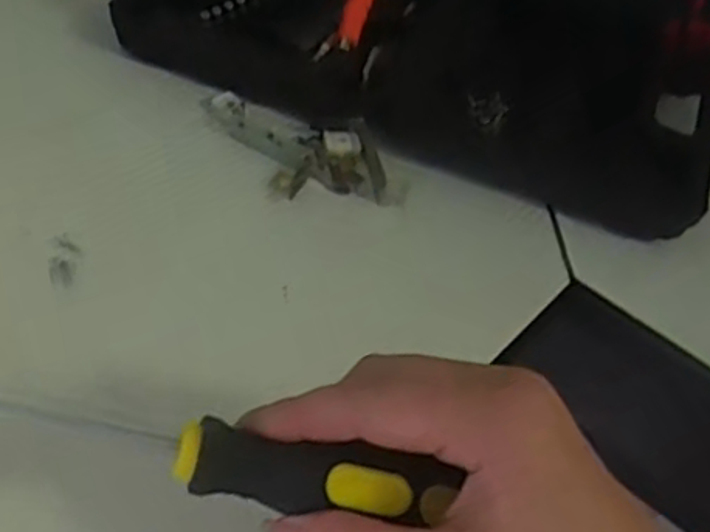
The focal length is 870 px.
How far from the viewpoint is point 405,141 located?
1.636 ft

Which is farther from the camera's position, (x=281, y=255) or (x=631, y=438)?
(x=631, y=438)

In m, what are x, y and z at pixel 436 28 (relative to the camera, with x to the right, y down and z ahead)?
(0.049, -0.146, 0.542)

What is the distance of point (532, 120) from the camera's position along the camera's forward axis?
49.5 centimetres

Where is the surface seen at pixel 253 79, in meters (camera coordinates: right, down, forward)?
(-0.059, -0.107, 0.496)

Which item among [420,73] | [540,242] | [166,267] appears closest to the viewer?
[166,267]

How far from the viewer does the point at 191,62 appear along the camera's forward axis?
1.625ft

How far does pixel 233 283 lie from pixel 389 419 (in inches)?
7.49

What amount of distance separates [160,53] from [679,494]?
38.3 cm

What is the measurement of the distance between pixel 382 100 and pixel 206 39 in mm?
109

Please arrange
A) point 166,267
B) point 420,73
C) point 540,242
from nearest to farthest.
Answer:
point 166,267 < point 540,242 < point 420,73

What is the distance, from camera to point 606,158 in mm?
482

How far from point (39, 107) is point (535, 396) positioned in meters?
0.332

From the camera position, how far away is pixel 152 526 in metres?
0.322

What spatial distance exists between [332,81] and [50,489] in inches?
11.07

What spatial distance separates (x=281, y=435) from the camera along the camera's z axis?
0.253m

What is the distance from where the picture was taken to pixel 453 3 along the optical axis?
0.551m

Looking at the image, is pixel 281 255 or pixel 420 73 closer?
pixel 281 255

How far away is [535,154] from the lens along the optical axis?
483mm

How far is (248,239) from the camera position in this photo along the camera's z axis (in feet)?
1.403

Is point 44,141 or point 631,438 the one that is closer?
point 44,141

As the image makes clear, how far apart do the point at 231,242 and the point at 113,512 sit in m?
0.150

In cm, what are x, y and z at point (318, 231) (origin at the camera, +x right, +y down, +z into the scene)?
(-1.9, -1.7, 43.7)
